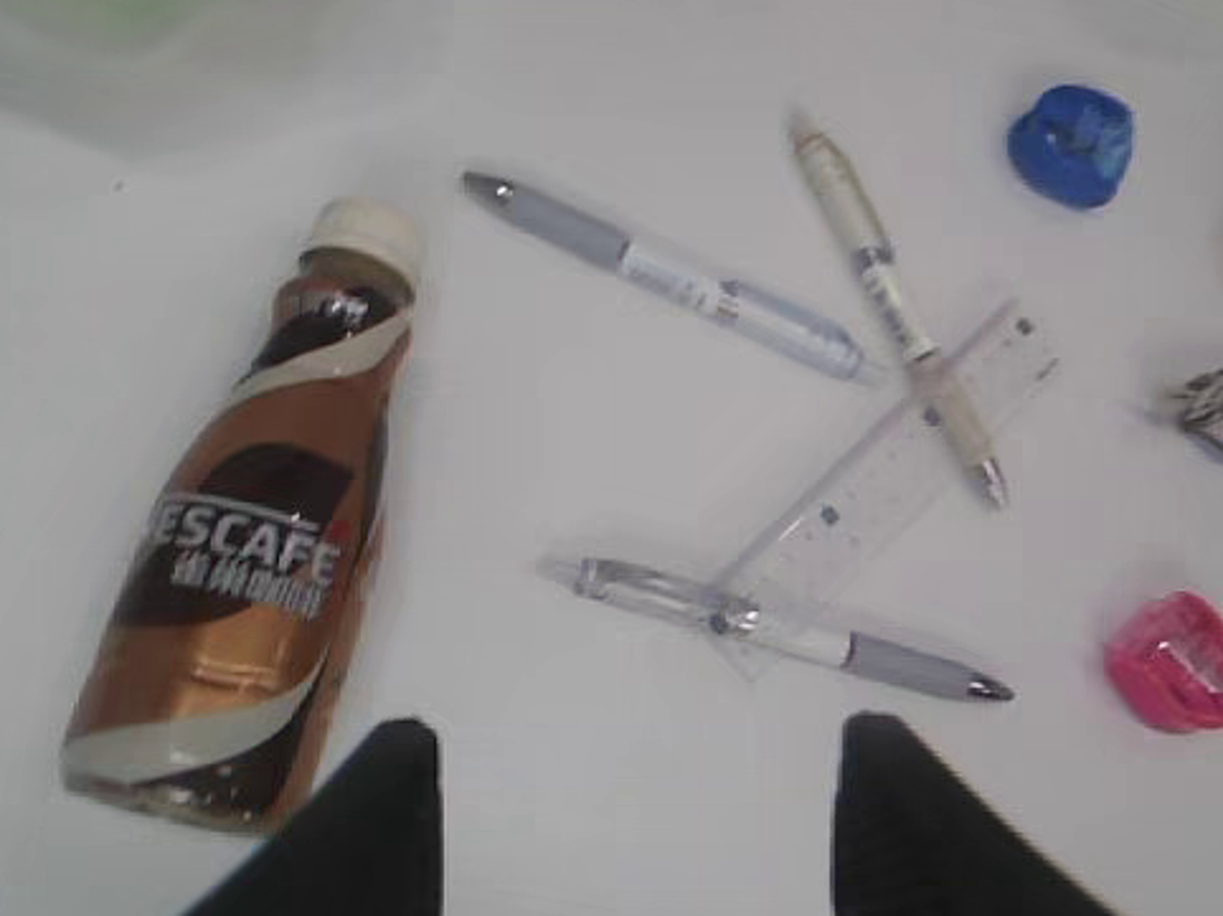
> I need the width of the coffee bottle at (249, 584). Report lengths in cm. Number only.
5.2
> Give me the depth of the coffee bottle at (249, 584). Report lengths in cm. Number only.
29.1
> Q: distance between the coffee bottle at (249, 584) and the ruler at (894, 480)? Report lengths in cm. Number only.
19.9
